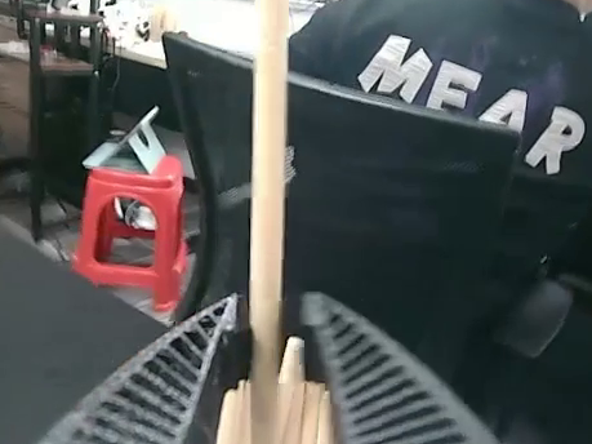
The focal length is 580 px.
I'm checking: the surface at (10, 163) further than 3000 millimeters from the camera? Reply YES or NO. NO
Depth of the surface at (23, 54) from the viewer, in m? 2.015
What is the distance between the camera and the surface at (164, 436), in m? 0.089
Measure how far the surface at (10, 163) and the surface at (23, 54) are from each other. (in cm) 55.1
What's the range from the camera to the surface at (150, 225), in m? 2.019
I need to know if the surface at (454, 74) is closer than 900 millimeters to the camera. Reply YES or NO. YES
